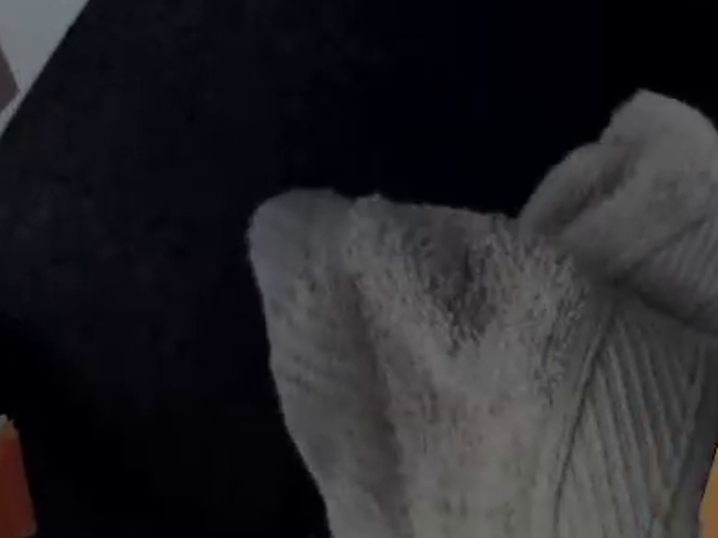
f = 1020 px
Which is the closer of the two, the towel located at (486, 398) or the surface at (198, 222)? towel located at (486, 398)
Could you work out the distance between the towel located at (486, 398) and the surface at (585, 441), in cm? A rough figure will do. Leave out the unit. 2
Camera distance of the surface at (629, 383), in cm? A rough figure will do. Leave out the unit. 15
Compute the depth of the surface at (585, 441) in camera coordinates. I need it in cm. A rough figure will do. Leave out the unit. 15
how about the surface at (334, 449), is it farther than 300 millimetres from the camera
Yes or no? no
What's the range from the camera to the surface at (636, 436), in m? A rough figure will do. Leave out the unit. 0.14
